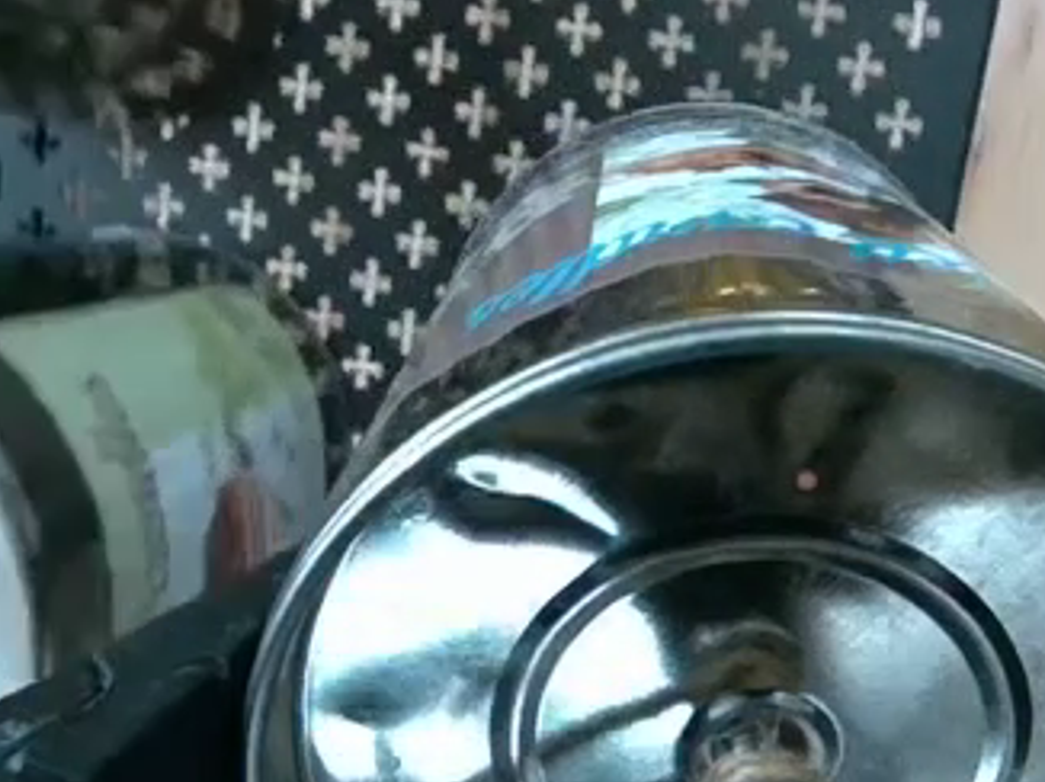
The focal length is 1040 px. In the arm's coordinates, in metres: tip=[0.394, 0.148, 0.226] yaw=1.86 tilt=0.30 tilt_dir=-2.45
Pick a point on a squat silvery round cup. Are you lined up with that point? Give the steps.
Squat silvery round cup: pixel (777, 632)
Going straight down, the gripper lands at: (733, 604)
Error right in the picture ≈ 0.004 m
Error up in the picture ≈ 0.007 m (measured in the arm's xy plane; from this camera angle, the point appears below the landing spot)
Picture right, in the arm's axes = (cos(yaw), sin(yaw)) = (cos(1.86), sin(1.86)) = (-0.285, 0.958)
Picture up, in the arm's axes = (-sin(yaw), cos(yaw)) = (-0.958, -0.285)
Move = error right × picture right + error up × picture up = 0.004 × (-0.285, 0.958) + 0.007 × (-0.958, -0.285) = (-0.008, 0.002) m
Goal = tip + move = (0.394, 0.148) + (-0.008, 0.002) = (0.386, 0.150) m
Distance to move = √((-0.008)² + 0.002²) = 0.008 m
Lined up (within 0.02 m)? 0.008 < 0.02, so yes
